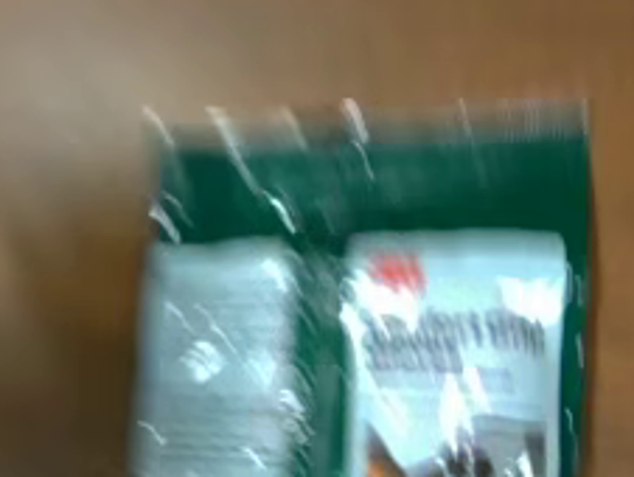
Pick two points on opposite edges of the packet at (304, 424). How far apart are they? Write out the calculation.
True size ~ 14.0 cm
Edge pixels: (139, 417), (579, 436)
Size in pixels = sqrt((579 - 139)**2 + (436 - 417)**2) = 440 px
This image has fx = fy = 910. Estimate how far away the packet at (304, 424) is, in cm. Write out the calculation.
Depth = focal length * true size / size in pixels = 910 * 14.0 / 440 = 29.0 cm
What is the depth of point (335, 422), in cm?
27.0
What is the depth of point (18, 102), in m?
0.357
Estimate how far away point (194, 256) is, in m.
0.307
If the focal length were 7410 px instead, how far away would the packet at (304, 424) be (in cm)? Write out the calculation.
Depth = focal length * true size / size in pixels = 7410 * 14.0 / 440 = 235.8 cm
